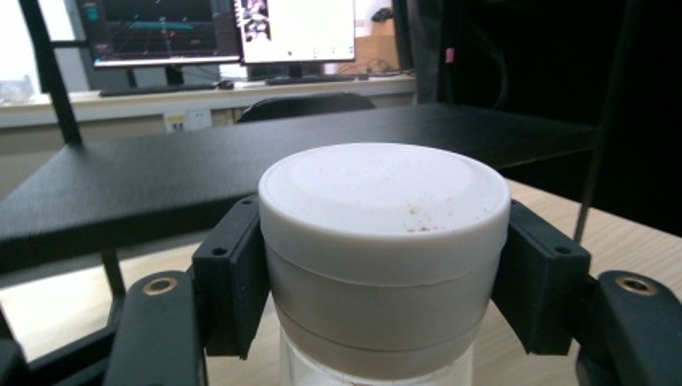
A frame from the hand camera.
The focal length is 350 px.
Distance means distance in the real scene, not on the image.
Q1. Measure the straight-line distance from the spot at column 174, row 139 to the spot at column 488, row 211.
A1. 11.7 inches

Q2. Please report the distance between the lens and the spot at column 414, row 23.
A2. 55.3 inches

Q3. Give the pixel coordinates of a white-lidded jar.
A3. column 385, row 242

